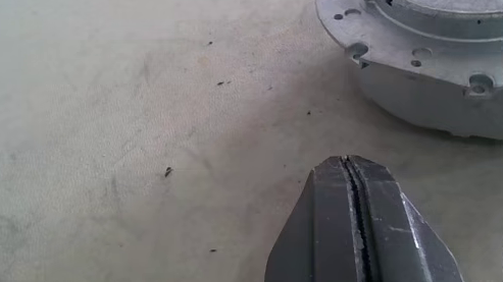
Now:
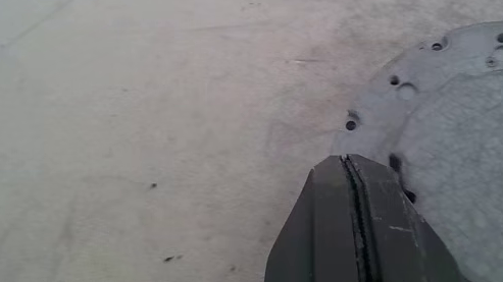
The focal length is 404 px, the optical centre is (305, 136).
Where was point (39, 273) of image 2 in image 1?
[119, 97]
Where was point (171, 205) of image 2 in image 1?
[221, 55]
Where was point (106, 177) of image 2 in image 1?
[170, 42]
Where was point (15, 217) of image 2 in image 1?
[101, 67]
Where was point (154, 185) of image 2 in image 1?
[208, 45]
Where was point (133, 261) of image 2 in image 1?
[190, 88]
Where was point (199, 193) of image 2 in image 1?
[244, 48]
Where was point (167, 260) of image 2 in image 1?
[217, 86]
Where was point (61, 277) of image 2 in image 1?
[136, 98]
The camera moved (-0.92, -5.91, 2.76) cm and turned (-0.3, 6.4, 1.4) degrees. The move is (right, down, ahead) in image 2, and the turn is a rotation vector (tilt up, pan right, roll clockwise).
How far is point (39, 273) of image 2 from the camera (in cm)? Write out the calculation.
In image 1: (119, 97)
Lens distortion: too large to triangulate
Depth: about 12.7 cm
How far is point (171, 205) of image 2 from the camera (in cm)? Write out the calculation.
In image 1: (221, 55)
Lens distortion: small
Without the rotation = (221, 55) rotated by (0.3, -6.4, -1.4) degrees = (170, 53)
Parallax in y = 53 - 205 = -152 px
Pixels from centre = 53 - 136 = -83 px
Depth = (focal length * move down - pixels from centre * move ahead) / parallax = (404 * (-5.91) - (-83) * 2.76) / (-152) = (-2387.64 - (-229.08)) / (-152) = -2158.56 / (-152) = 14.2 cm
